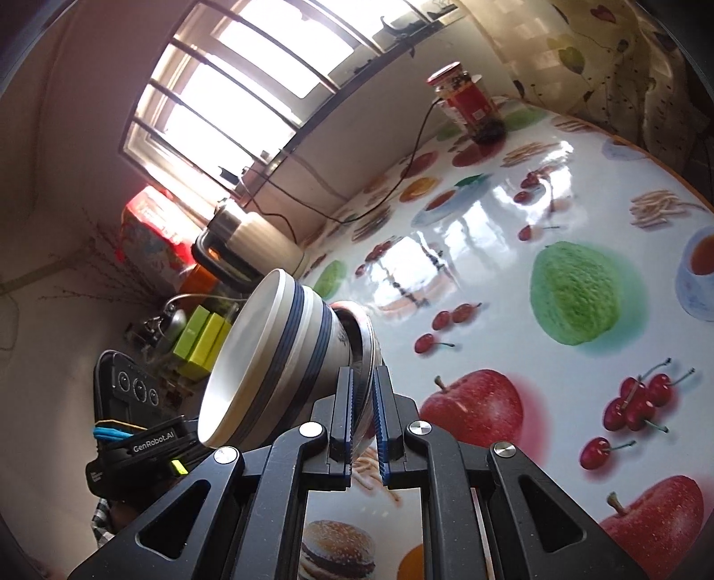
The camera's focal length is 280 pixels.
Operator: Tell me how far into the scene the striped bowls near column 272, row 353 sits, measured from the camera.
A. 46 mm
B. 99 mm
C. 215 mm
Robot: B
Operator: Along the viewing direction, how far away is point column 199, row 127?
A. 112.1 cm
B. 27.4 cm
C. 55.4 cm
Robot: C
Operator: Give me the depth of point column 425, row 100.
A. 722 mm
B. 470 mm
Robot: B
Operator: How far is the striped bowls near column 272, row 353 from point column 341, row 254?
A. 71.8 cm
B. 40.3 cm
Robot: B
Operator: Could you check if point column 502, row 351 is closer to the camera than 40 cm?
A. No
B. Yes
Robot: B
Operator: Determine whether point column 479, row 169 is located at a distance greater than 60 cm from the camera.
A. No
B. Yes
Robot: A
